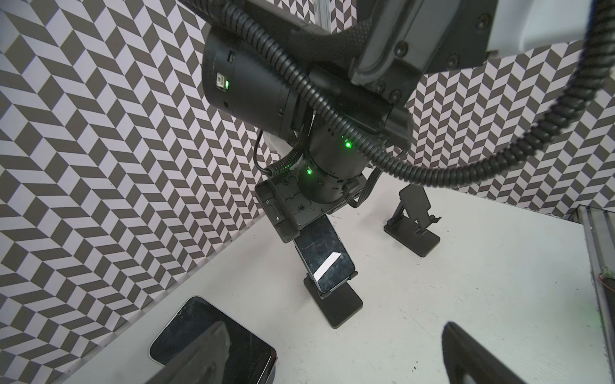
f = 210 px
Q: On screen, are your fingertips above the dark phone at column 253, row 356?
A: yes
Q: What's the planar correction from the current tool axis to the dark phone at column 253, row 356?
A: 10.0 centimeters to the left and 21.6 centimeters down
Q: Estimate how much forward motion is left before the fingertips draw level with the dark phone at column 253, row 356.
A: 11.2 centimeters
